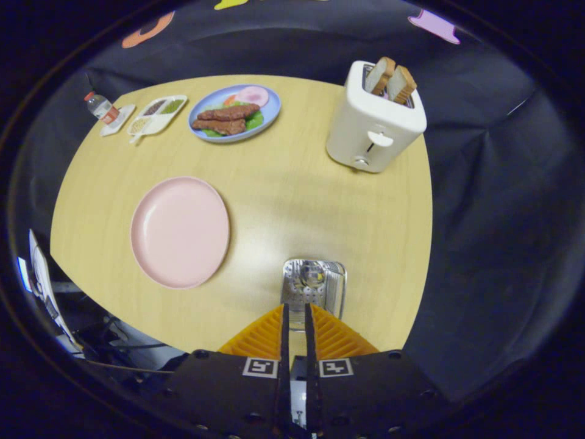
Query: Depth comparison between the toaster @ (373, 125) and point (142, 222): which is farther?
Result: Point (142, 222).
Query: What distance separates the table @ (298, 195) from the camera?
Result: 33.2 centimetres.
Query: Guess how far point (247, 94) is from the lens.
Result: 35.4 centimetres.
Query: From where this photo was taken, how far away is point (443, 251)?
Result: 66.1 centimetres.
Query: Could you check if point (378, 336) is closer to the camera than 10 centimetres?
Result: Nope.
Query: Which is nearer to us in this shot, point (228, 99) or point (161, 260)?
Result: Point (161, 260).
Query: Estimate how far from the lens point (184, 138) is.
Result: 35.1 centimetres.
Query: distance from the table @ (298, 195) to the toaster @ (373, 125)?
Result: 17.8 centimetres.
